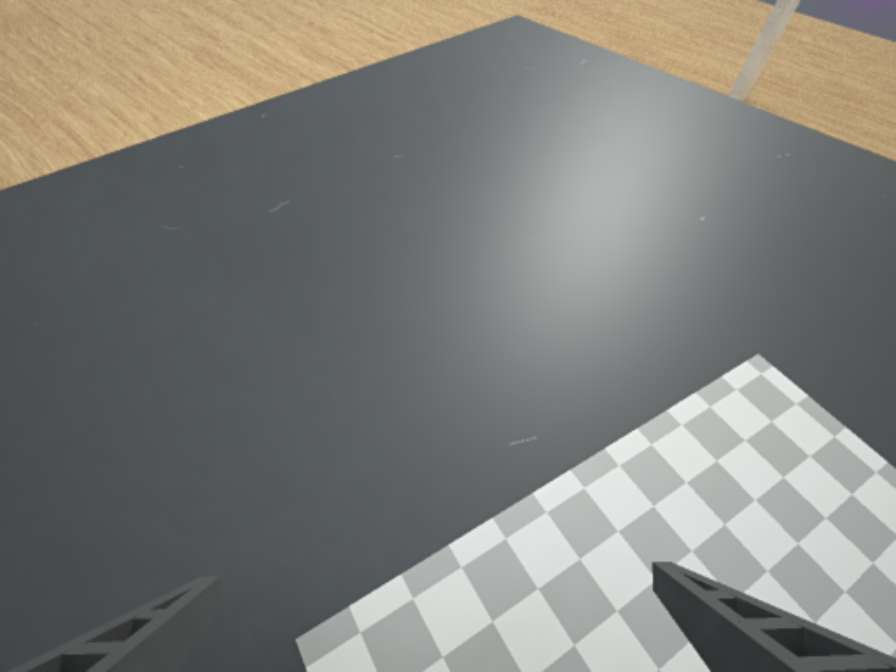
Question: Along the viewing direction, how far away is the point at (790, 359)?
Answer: 21.7 centimeters

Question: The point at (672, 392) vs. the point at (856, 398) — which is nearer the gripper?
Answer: the point at (672, 392)

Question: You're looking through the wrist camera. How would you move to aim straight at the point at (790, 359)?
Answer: right: 15.7 centimeters, then up: 5.0 centimeters

